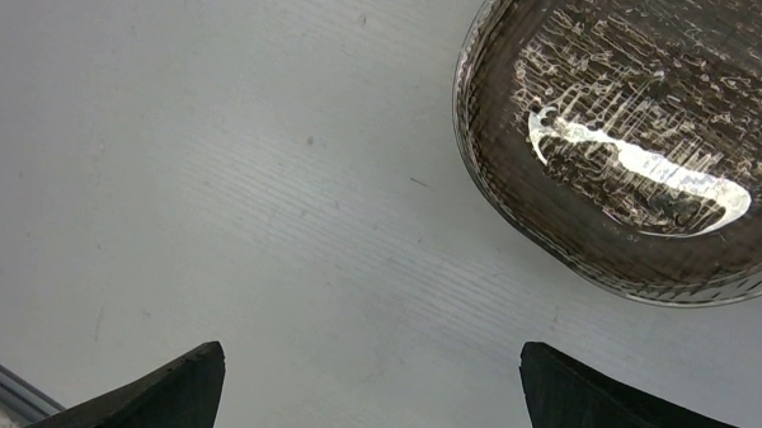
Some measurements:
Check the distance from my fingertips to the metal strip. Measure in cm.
39.1 cm
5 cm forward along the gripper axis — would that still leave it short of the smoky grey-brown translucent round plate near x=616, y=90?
Yes
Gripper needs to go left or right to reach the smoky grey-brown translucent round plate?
Right
